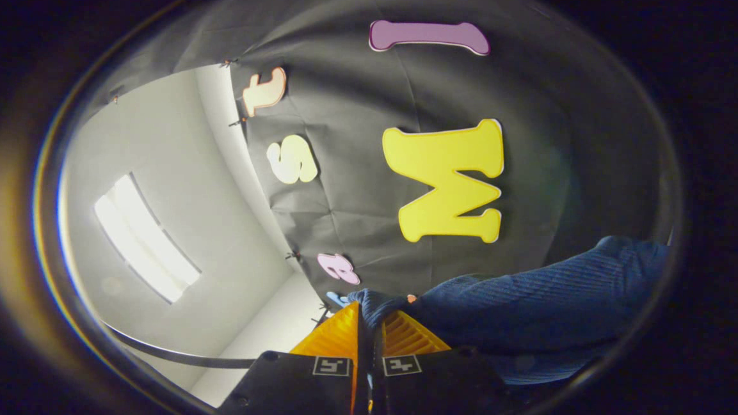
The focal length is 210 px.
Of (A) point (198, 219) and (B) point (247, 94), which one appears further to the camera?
(A) point (198, 219)

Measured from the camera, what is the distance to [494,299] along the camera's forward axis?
108 millimetres

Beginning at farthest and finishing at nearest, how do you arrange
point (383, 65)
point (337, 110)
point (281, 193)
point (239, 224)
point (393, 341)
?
point (239, 224) → point (281, 193) → point (337, 110) → point (383, 65) → point (393, 341)

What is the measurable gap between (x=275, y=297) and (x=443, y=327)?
2430 mm

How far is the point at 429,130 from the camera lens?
432 millimetres

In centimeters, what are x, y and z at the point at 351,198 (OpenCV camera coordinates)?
(-5.5, -3.3, 65.8)

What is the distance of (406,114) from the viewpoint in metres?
0.441

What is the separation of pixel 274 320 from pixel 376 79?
234.6 centimetres

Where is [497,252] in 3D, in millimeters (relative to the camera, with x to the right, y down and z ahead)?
(349, 134, 468)

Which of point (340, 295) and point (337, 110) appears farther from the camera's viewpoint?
point (340, 295)

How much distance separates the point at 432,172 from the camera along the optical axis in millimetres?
477

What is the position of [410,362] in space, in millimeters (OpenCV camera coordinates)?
(17, 69, 58)

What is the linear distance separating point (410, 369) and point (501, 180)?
0.466m

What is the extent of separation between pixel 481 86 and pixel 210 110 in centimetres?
216.2

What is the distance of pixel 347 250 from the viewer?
2.544ft

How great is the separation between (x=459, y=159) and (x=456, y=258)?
31.5 cm

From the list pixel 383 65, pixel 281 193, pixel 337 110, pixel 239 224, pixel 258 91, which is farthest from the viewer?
pixel 239 224

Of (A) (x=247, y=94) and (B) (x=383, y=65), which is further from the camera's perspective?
(A) (x=247, y=94)

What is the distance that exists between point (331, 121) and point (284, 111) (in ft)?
0.753

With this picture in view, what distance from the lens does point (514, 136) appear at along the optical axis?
334 millimetres

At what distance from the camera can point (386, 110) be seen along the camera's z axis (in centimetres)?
46.0

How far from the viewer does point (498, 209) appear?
0.426 meters

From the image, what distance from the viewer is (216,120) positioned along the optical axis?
1352 millimetres
